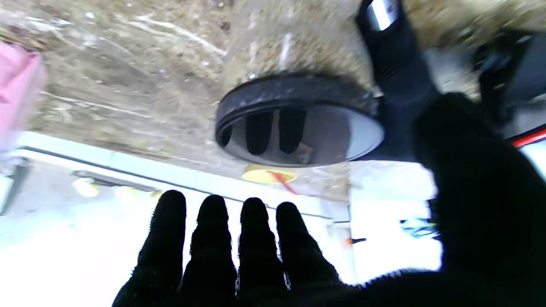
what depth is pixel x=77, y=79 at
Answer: Depth: 9.4 inches.
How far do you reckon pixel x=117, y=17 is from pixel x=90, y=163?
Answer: Straight line: 18.1 inches.
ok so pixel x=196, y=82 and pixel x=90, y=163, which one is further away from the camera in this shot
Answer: It's pixel x=90, y=163.
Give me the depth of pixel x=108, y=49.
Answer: Maybe 7.6 inches.
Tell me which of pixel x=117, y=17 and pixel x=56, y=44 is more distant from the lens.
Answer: That's pixel x=56, y=44.
